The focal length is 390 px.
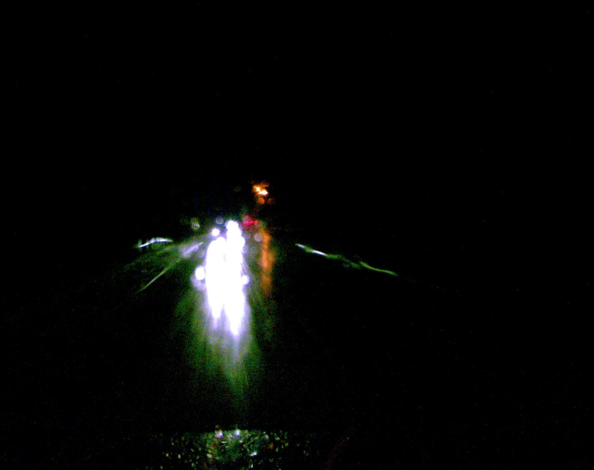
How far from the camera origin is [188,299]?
8.72 metres

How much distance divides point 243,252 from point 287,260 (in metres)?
4.91

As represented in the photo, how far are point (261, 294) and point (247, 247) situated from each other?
16171mm

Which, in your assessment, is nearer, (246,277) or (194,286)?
(194,286)

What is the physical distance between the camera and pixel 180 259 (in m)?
17.5

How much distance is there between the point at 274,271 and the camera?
13.5 m

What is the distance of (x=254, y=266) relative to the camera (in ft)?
49.8

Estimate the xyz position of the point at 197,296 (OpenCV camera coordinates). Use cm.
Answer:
(-232, 146, 904)

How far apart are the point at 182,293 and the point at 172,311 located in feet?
6.63

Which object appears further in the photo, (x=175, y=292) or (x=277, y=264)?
(x=277, y=264)

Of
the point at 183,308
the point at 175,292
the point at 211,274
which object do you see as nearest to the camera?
the point at 183,308

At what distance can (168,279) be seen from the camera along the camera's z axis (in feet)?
38.6

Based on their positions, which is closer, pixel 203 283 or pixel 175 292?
pixel 175 292

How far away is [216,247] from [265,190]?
43207 mm

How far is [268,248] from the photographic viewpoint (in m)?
24.5

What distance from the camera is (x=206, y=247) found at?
85.0 feet

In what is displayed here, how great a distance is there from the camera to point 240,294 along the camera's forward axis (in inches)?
369

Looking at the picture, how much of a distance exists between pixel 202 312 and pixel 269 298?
6.15 ft

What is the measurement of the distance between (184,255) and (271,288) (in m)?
10.2

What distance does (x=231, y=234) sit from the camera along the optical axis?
37.1 meters

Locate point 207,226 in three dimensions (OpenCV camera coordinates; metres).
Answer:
(-15.01, -1.41, 65.45)

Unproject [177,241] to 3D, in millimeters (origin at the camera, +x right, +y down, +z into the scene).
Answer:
(-10222, 587, 32892)

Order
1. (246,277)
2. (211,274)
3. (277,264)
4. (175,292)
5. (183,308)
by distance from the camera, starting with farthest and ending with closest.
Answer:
(277,264), (211,274), (246,277), (175,292), (183,308)
